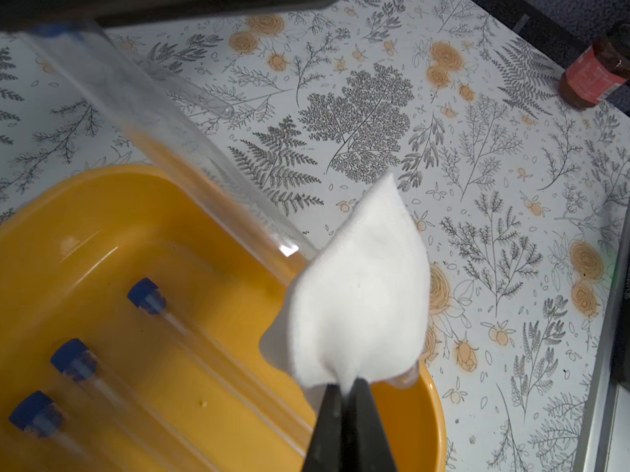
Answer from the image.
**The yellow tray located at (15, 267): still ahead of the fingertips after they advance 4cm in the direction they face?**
Yes.

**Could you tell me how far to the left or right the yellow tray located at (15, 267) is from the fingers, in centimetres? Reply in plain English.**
Measured sideways from the fingers, the position of the yellow tray located at (15, 267) is 16.7cm to the left.

